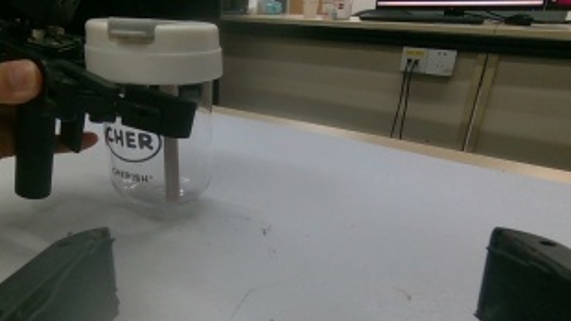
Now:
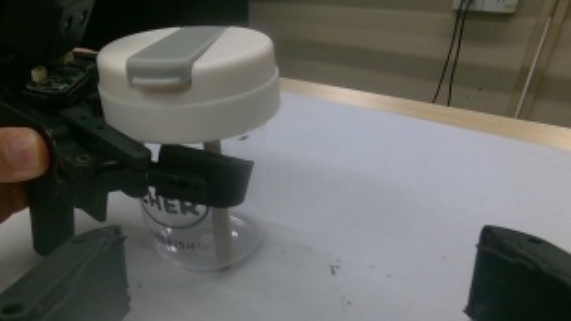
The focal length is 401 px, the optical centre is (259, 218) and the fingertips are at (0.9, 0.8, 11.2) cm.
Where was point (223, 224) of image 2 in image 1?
[174, 163]
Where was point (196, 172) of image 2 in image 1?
[153, 105]
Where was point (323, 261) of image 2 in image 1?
[257, 225]
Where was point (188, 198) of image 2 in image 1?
[145, 125]
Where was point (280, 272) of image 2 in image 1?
[222, 233]
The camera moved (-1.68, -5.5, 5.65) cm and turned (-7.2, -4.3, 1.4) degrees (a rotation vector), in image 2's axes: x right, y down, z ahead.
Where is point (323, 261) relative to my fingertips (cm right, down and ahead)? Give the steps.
Same point in image 1: (257, 225)
Lens distortion: small
With the camera's turn undone = (257, 225) rotated by (7.2, 4.3, -1.4) degrees = (287, 174)
Disparity in y = 174 - 261 = -87 px
Pixels from centre = 174 - 218 = -44 px
Depth = (focal length * move down - pixels from centre * move ahead) / disparity = (401 * (-5.5) - (-44) * 5.65) / (-87) = (-2205.5 - (-248.6)) / (-87) = -1956.9 / (-87) = 22.5 cm
Right of the camera = (x - centre x) * depth / focal length = (323 - 259) * 22.5 / 401 = 3.6 cm
Down from the camera = (y - centre y) * depth / focal length = (261 - 218) * 22.5 / 401 = 2.4 cm
Offset = (right, down, depth) - fingertips = (3.6, 2.4, 22.5) - (0.9, 0.8, 11.2) = (2.7, 1.6, 11.3) cm
Between the fingers? no
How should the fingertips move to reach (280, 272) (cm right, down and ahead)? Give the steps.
Same point in image 1: (222, 233)
Lens distortion: small
With the camera's turn undone = (222, 233) rotated by (7.2, 4.3, -1.4) degrees = (252, 183)
Disparity in y = 183 - 272 = -89 px
Pixels from centre = 183 - 218 = -35 px
Depth = (focal length * move down - pixels from centre * move ahead) / disparity = (401 * (-5.5) - (-35) * 5.65) / (-89) = (-2205.5 - (-197.75)) / (-89) = -2007.75 / (-89) = 22.6 cm
Right of the camera = (x - centre x) * depth / focal length = (280 - 259) * 22.6 / 401 = 1.2 cm
Down from the camera = (y - centre y) * depth / focal length = (272 - 218) * 22.6 / 401 = 3.0 cm
Offset = (right, down, depth) - fingertips = (1.2, 3.0, 22.6) - (0.9, 0.8, 11.2) = (0.3, 2.2, 11.4) cm
Between the fingers? no
